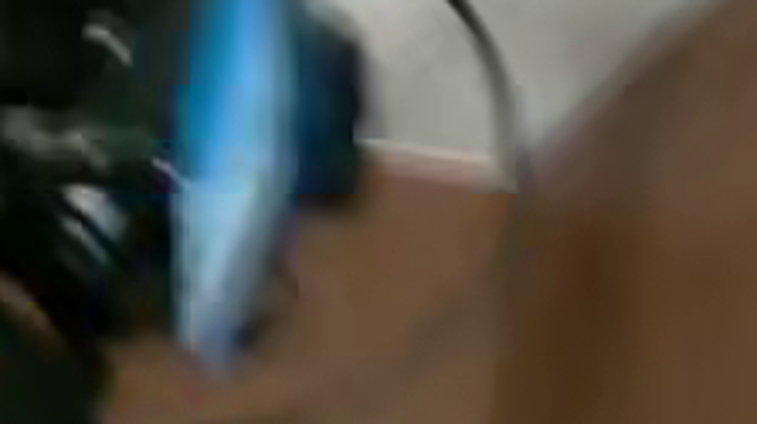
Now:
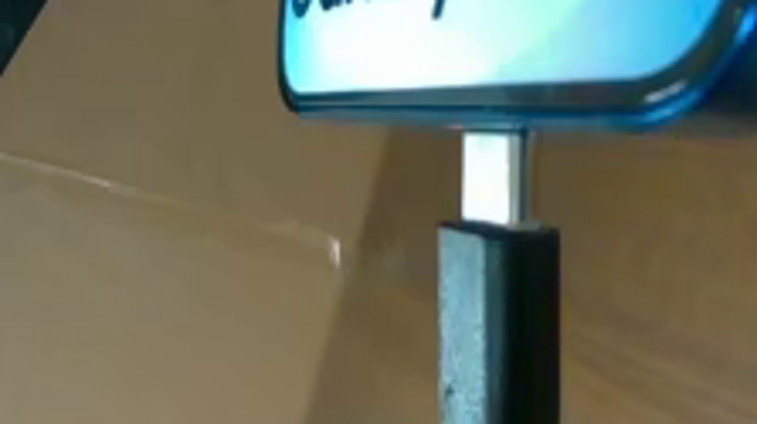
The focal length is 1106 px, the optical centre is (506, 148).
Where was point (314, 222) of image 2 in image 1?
out of view
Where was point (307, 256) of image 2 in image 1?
out of view
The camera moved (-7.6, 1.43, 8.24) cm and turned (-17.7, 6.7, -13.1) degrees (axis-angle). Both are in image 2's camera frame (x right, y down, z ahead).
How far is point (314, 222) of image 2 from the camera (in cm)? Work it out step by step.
Same point in image 1: out of view, so can't triangulate
Depth ≈ 86.3 cm
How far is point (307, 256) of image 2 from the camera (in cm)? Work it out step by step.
Same point in image 1: out of view, so can't triangulate
Depth ≈ 86.4 cm
